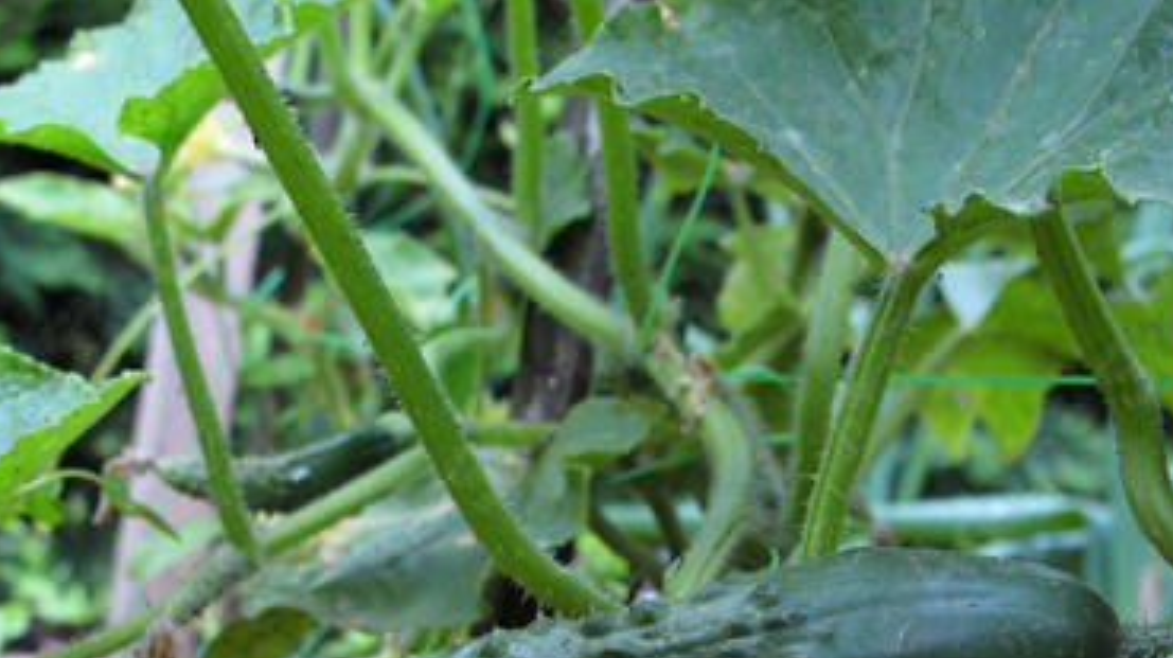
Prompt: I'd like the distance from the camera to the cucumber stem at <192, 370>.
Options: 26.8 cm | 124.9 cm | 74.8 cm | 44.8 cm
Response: 44.8 cm

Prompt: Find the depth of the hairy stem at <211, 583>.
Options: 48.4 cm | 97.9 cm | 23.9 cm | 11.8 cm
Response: 48.4 cm

